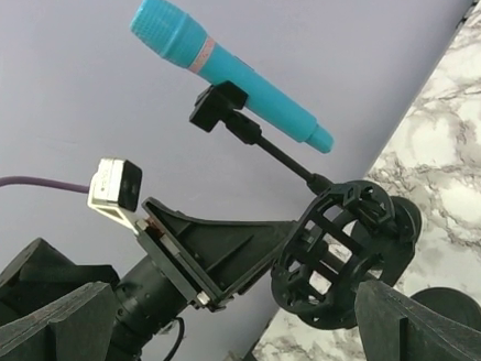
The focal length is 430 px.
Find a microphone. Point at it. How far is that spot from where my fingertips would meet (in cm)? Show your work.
Where the fingertips would meet: at (234, 294), depth ≈ 14.9 cm
Microphone: at (162, 25), depth ≈ 36.9 cm
Ahead = object depth - fingertip depth = 36.9 - 14.9 = 22.0 cm
Right of the fingertips ≈ -7.1 cm
Down from the fingertips ≈ -20.1 cm
Distance = √(ahead² + right² + down²) = √(22.0² + (-7.1)² + (-20.1)²) = 30.6 cm
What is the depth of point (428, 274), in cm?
51.6
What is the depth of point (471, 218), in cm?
50.5
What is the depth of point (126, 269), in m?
0.643
